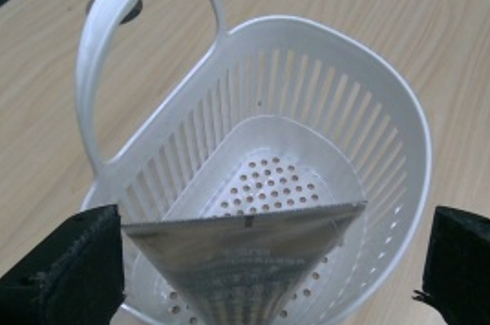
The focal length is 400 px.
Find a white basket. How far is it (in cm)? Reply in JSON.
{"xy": [286, 130], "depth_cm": 26.3}
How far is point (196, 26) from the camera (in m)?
0.339
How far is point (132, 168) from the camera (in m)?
0.169
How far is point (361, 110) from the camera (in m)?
0.211
